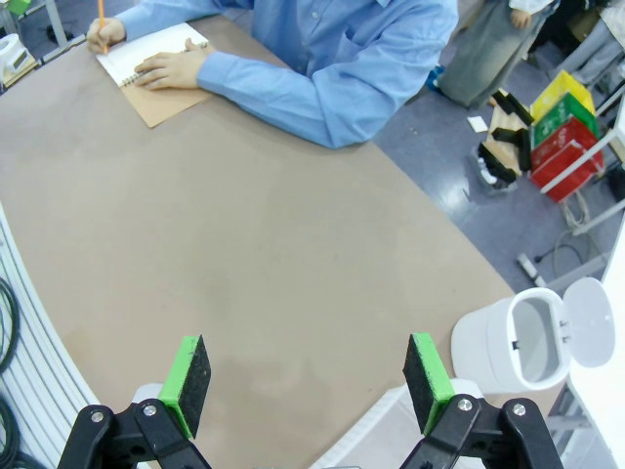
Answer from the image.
From this vantage point, how far off is pixel 186,45, in mm? Use a full sentence.
Measured from the camera, pixel 186,45 is 607 mm away.
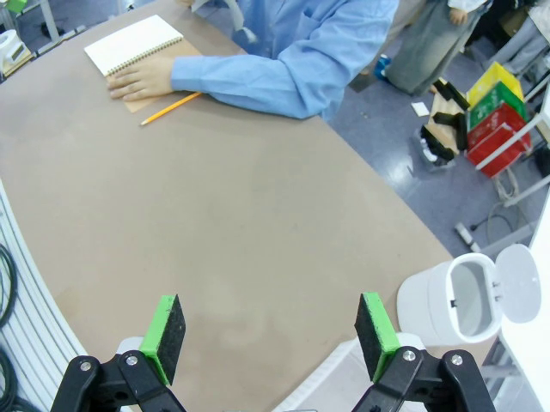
From this vantage point, how far off is pixel 473,21, in mm? Use a full sentence.
Measured from the camera, pixel 473,21 is 1303 mm away.
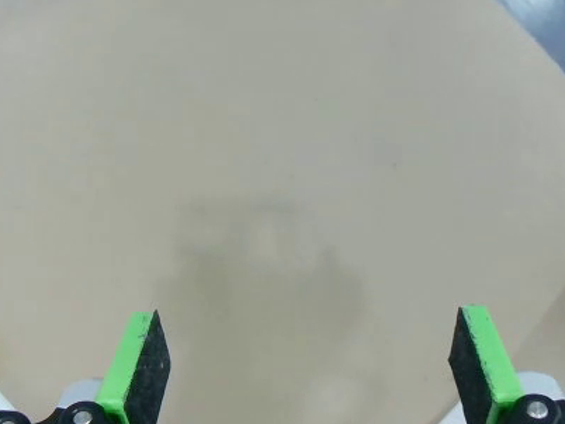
From this vantage point, how far off is pixel 108,409, in mm? Use a full sentence.
Measured from the camera, pixel 108,409 is 100 mm away.
